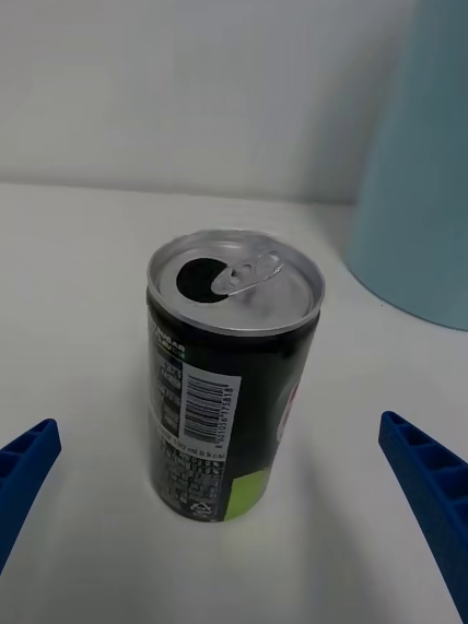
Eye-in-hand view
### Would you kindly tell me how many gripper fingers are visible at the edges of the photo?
There are two gripper fingers visible.

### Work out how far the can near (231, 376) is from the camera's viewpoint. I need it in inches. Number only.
4.6

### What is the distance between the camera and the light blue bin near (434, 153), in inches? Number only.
9.5

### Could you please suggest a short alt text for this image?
Opened black can between blue gripper fingers

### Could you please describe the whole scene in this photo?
An opened, mostly black drink can with a silver top stands on a white surface, with a barcode and a green patch visible on its side. A light blue rounded object is partly in view on the right, in front of a pale wall. Two dark blue gripper fingers show at the lower left and right edges.

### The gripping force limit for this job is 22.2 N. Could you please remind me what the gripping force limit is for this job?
22.2 N

